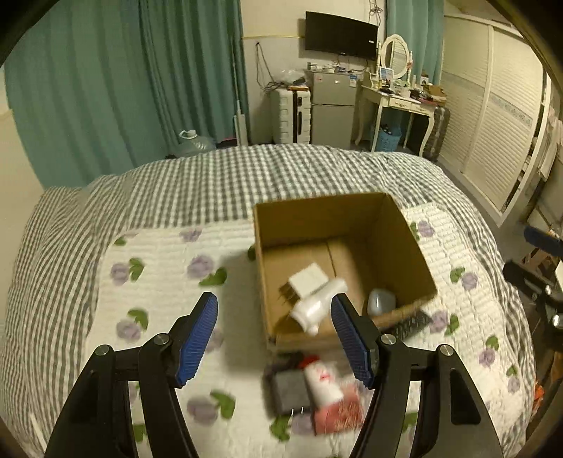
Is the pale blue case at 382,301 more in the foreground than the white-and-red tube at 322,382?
No.

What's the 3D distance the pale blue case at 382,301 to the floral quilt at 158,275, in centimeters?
37.2 centimeters.

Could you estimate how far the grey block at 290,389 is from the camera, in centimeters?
22.2 centimeters.

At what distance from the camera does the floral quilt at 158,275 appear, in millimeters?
336 millimeters.

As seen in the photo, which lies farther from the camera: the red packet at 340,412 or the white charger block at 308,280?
The white charger block.

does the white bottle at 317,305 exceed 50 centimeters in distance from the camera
No.

